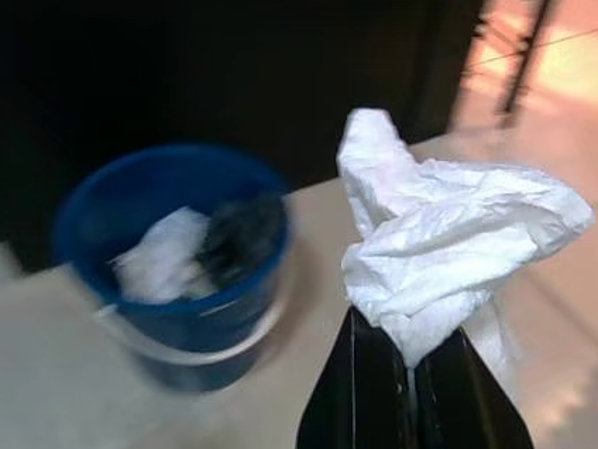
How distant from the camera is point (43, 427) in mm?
859

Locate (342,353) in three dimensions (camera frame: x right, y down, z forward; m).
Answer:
(0.006, 0.018, 0.081)

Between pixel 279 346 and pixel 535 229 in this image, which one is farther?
pixel 279 346

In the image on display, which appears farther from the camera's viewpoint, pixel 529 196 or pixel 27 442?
pixel 27 442

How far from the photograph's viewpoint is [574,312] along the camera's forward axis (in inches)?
39.16

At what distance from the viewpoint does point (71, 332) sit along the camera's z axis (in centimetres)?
96.1

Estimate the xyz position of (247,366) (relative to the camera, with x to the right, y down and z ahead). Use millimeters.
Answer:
(-78, 219, 897)

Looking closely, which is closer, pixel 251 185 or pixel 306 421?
pixel 306 421

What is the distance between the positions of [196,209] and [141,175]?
10.6 centimetres

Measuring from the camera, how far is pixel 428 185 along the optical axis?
99 mm

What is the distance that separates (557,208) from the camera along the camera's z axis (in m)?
0.086

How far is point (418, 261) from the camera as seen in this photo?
0.086 metres

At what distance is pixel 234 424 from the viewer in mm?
848

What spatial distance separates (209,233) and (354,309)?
2.617 feet

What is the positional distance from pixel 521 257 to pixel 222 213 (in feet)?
2.626

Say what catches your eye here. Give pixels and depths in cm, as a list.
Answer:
- crumpled white tissue [439, 247]: 8.7 cm

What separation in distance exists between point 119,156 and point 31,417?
407 mm

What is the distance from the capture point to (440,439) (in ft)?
0.218
